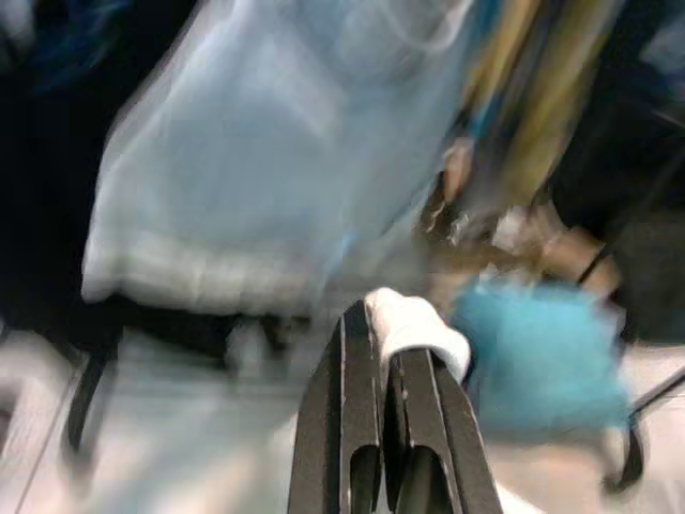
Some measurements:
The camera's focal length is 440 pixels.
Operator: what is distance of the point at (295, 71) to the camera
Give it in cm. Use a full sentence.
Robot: The camera sees the point at (295, 71) at a depth of 32.9 cm.
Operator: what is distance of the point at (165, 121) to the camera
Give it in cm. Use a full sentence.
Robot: The camera sees the point at (165, 121) at a depth of 29.3 cm.
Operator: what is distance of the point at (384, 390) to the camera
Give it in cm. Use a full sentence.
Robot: The camera sees the point at (384, 390) at a depth of 8.1 cm.
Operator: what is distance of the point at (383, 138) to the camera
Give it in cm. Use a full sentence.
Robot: The camera sees the point at (383, 138) at a depth of 42.3 cm.
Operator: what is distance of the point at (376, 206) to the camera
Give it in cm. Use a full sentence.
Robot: The camera sees the point at (376, 206) at a depth of 49.5 cm.
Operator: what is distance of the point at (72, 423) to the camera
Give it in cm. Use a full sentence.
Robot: The camera sees the point at (72, 423) at a depth of 83.4 cm.
